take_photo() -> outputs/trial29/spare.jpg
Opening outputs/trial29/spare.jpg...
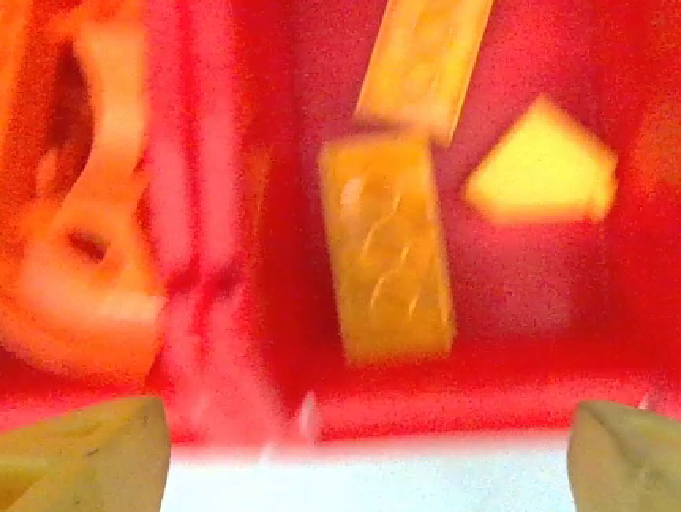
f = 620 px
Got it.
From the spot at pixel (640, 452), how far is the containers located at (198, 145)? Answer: Looks like 0.102 m.
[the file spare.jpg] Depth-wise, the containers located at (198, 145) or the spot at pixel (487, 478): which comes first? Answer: The closer one is the containers located at (198, 145).
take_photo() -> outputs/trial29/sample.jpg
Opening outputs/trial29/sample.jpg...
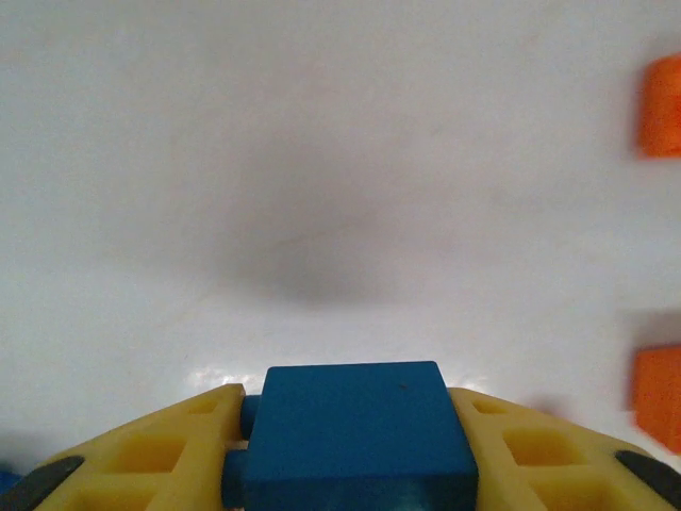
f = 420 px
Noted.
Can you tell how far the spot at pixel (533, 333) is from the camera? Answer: The spot at pixel (533, 333) sits about 0.155 m away.
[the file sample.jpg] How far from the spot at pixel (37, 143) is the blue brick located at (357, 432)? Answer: My estimate is 0.123 m.
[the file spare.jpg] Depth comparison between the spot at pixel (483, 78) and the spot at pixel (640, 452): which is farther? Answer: I'd go with the spot at pixel (483, 78).
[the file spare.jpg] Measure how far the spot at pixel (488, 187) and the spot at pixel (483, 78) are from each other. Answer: 0.048 m
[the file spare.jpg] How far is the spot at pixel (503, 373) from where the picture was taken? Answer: About 0.171 m.
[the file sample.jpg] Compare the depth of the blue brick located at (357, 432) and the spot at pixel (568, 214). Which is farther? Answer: I'd go with the spot at pixel (568, 214).
